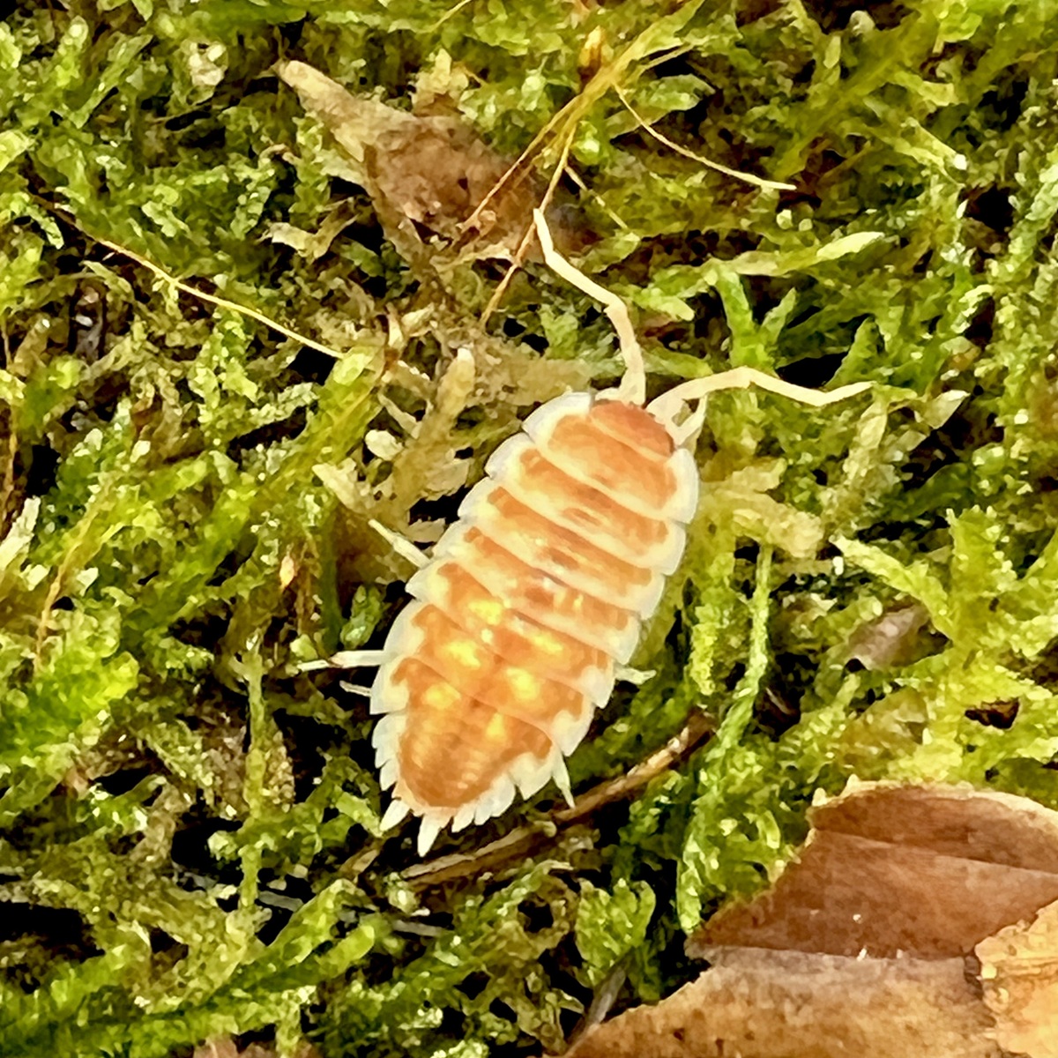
### Please tell me the depth of the isopod at pixel (541,587) as seen from the camera. Use m. Just the number.
0.054

### Estimate how far from the lens the dry leaf fragment at pixel (422,168) is. Use m. Just the number.
0.056

### How far into the scene is the spot at pixel (957,838), counting from the camera, in m? Just the number.
0.054

### Depth to the small twig at pixel (561,815), please. Use m. Just the number.
0.056

